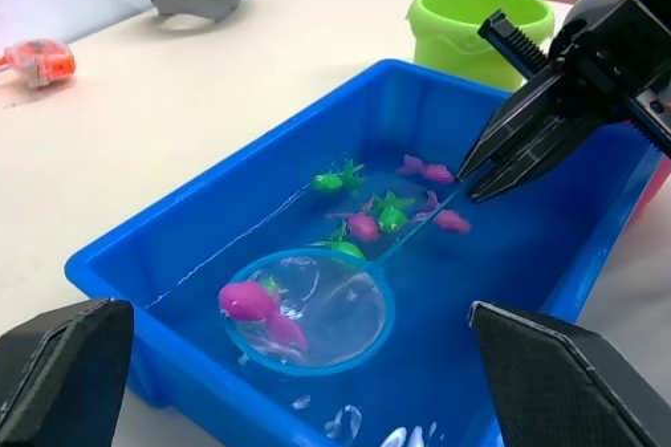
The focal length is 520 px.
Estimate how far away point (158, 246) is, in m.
0.26
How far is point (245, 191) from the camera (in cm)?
29.8
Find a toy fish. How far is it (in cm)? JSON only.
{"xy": [329, 182], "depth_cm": 35.1}
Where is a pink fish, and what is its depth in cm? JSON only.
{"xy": [446, 220], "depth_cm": 33.5}
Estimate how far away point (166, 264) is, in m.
0.27
